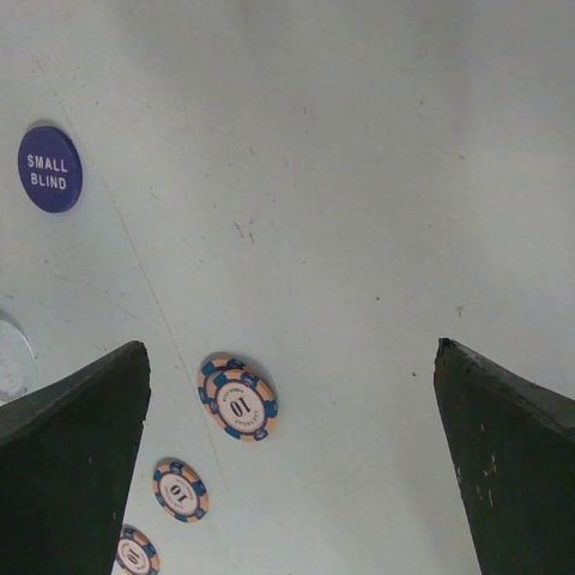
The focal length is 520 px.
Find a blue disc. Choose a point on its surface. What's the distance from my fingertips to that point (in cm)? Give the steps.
Where the fingertips would meet: at (291, 349), depth: about 14.9 cm
Blue disc: at (50, 170), depth: about 28.5 cm
Ahead = object depth - fingertip depth = 28.5 - 14.9 = 13.6 cm
Right of the fingertips: about -13.4 cm
Down from the fingertips: about -8.3 cm
Distance = sqrt(ahead^2 + right^2 + down^2) = sqrt(13.6^2 + (-13.4)^2 + (-8.3)^2) = 20.8 cm
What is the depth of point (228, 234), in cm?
24.7
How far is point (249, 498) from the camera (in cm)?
28.8
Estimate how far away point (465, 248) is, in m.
0.200
